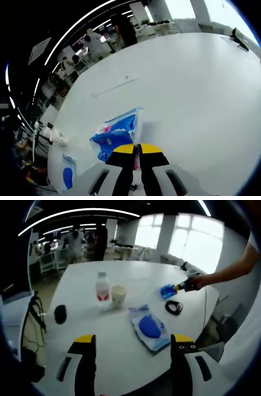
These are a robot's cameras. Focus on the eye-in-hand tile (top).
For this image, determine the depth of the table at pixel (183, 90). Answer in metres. The camera is 0.210 m from the table at pixel (183, 90).
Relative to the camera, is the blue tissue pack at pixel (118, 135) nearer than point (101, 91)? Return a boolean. True
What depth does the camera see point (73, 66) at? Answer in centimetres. It's roughly 194.0 cm from the lens.
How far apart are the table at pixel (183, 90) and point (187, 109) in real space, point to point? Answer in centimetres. Roughly 6.4 cm in a straight line.
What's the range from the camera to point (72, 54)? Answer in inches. Its depth is about 101.6 in.
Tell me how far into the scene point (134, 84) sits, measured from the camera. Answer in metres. 0.307 m from the camera.
